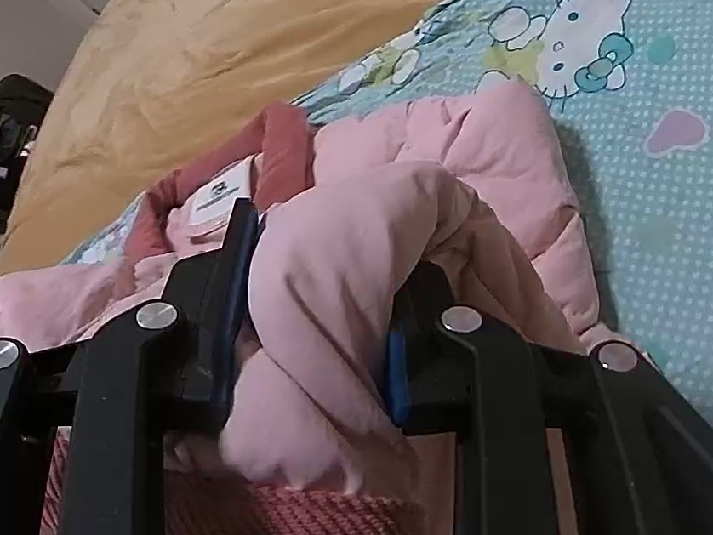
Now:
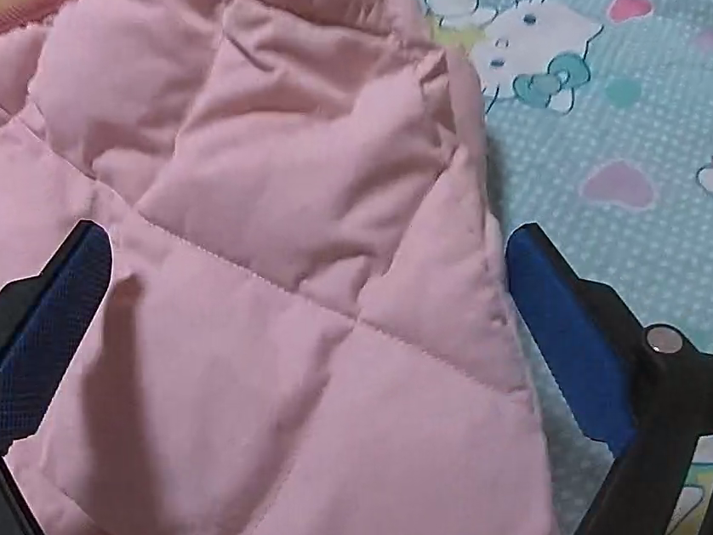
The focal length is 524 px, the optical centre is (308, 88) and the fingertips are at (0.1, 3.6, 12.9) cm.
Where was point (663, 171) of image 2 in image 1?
[708, 105]
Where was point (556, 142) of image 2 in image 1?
[619, 115]
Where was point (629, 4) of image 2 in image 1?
out of view
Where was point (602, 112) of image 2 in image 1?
[650, 74]
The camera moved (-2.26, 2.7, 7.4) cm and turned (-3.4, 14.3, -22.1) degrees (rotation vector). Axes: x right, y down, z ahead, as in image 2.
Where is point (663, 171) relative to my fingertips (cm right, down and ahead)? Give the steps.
In image 1: (708, 105)
Lens distortion: too large to triangulate
Depth by eye ≈ 19.9 cm
Right of the camera ≈ 16.4 cm
Down from the camera ≈ 3.8 cm
From the fingertips = (right, down, depth) - fingertips = (16.4, 3.8, 19.9) - (0.1, 3.6, 12.9) = (16.3, 0.2, 7.0) cm
If I closed now, would that point be between the fingertips? no
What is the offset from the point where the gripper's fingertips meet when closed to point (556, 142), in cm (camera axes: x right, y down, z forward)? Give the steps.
In image 1: (619, 115)
Lens distortion: too large to triangulate
Depth by eye ≈ 22.9 cm
Right of the camera ≈ 11.8 cm
Down from the camera ≈ 2.6 cm
From the fingertips = (right, down, depth) - fingertips = (11.8, 2.6, 22.9) - (0.1, 3.6, 12.9) = (11.7, -1.0, 10.0) cm
If I closed now, would that point be between the fingertips? no
